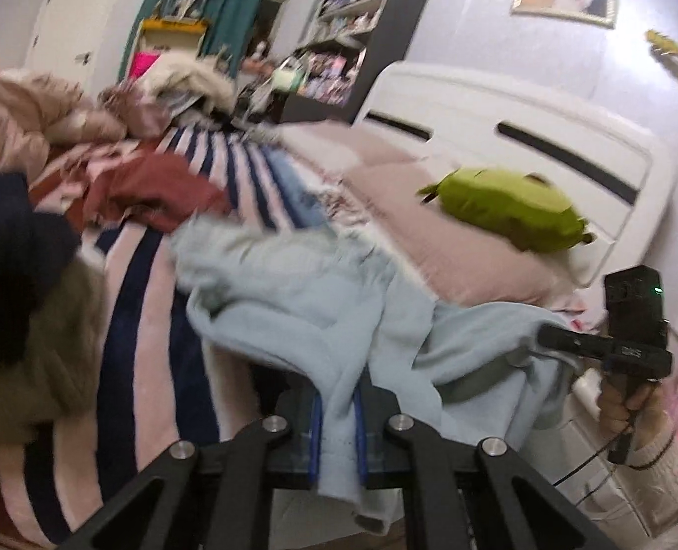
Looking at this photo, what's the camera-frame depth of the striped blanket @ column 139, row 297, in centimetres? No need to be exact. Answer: Depth: 29 cm.
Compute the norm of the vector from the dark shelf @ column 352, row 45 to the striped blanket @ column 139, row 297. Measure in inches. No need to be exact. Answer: Roughly 78 in in a straight line.
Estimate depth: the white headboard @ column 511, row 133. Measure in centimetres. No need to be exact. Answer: About 81 cm.
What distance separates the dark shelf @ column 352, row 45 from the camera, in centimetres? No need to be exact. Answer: About 154 cm.
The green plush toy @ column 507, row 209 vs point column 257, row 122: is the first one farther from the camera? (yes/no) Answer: no
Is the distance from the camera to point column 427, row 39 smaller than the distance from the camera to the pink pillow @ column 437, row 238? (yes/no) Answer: no
